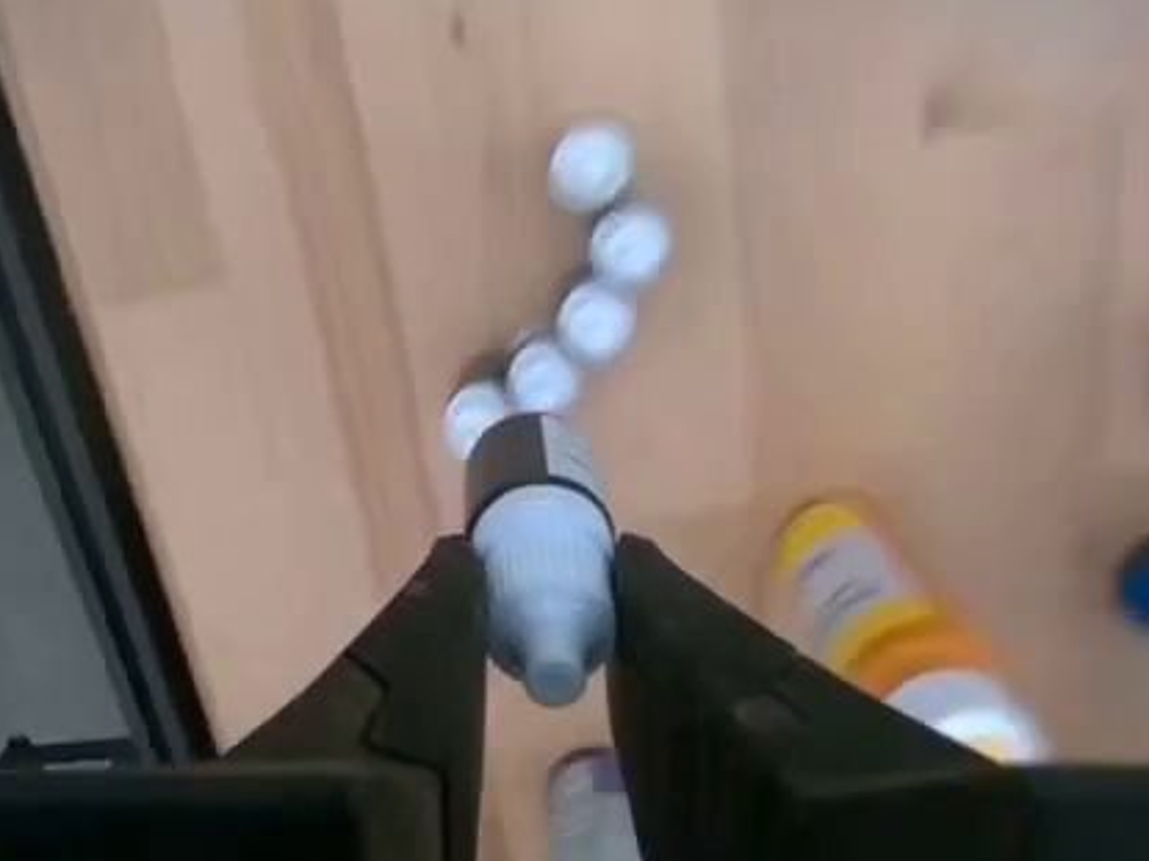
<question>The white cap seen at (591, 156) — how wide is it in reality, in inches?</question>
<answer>0.7 in</answer>
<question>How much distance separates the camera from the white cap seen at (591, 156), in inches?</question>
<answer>7.8 in</answer>
